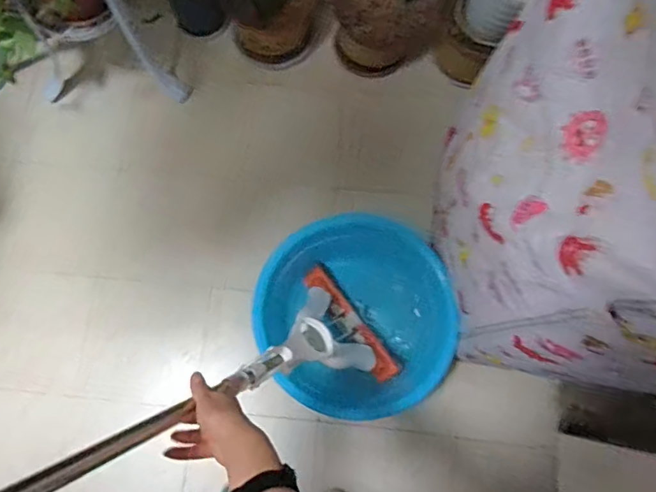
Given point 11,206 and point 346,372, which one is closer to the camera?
point 346,372

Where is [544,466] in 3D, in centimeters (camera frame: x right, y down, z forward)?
(43.3, 44.5, 103.8)

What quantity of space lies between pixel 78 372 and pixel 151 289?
254 millimetres

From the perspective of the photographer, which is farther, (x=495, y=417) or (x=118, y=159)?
(x=118, y=159)

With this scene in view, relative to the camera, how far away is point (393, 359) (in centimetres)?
115.8

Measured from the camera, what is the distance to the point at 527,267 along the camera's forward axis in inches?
26.11

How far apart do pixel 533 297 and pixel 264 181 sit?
2.507ft

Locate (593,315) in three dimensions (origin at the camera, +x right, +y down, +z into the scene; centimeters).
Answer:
(28.6, 7.5, 56.0)

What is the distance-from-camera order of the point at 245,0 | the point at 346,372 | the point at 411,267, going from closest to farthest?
the point at 346,372
the point at 411,267
the point at 245,0

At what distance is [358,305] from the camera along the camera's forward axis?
1202 millimetres

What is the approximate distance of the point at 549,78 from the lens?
2.206ft

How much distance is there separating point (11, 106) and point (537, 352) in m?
1.335

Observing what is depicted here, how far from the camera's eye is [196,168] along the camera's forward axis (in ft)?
4.194

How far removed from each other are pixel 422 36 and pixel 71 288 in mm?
1070

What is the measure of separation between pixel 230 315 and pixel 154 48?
0.730m

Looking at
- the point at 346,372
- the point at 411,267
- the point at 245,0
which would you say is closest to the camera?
the point at 346,372

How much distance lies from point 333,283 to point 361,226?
0.500 ft

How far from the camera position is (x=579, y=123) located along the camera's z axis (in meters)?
0.632

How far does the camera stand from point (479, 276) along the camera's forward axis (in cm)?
83.6

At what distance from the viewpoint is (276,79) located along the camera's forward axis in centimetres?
131.9

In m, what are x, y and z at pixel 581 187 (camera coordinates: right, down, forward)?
(0.299, -0.069, 0.614)

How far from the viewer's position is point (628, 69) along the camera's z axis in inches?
22.22
